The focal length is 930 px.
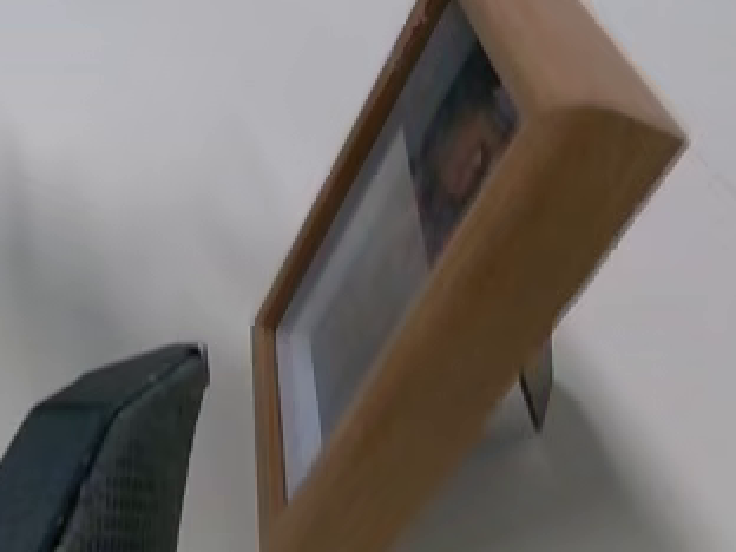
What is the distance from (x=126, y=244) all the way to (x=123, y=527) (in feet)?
1.043

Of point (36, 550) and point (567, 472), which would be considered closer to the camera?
point (36, 550)

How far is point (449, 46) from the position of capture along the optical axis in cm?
24.1

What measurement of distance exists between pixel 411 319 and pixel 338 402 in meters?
0.057

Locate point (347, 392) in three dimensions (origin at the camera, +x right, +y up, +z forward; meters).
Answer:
(-0.005, -0.030, 0.238)

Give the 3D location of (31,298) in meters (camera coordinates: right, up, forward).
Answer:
(-0.126, -0.008, 0.354)

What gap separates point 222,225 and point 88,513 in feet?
1.077

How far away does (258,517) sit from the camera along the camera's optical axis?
0.882 feet

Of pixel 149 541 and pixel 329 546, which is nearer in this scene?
pixel 149 541

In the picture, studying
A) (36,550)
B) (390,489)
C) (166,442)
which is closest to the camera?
(36,550)

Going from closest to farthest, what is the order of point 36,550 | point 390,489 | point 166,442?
point 36,550 → point 166,442 → point 390,489

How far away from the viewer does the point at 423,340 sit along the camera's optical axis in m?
0.189

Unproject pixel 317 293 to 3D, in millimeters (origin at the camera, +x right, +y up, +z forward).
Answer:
(-16, -6, 296)

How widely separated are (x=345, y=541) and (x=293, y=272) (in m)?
0.110

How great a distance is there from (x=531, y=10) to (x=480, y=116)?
0.083 ft

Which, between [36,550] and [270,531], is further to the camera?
[270,531]

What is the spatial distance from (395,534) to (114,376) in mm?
153

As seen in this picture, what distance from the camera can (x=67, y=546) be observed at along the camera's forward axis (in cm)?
6.5

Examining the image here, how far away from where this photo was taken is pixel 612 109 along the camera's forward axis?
0.158 m

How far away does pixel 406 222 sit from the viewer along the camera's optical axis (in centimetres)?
23.4

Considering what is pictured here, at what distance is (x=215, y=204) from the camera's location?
0.403 m

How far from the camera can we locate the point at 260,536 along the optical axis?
259 millimetres

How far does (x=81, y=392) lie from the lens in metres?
0.081
